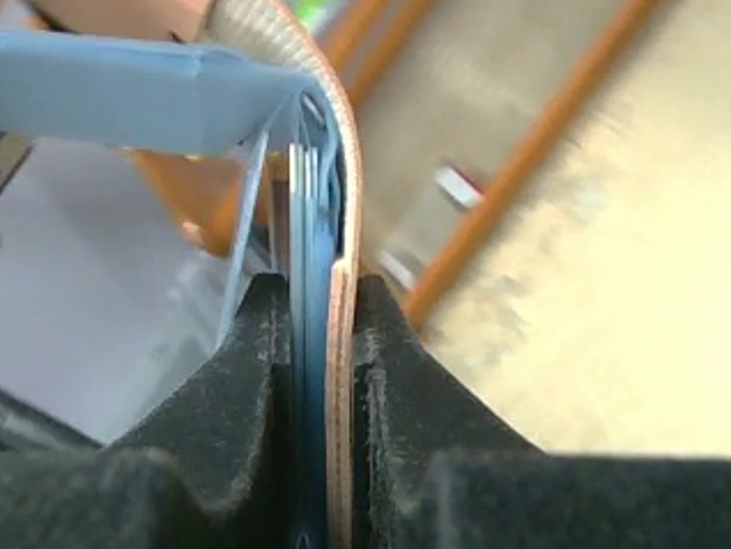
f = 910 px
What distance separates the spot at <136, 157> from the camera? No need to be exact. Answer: 56 cm.
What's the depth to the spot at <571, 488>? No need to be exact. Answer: 3 cm.
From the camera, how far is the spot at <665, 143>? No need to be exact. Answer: 52 cm.
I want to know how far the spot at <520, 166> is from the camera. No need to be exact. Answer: 56 cm.
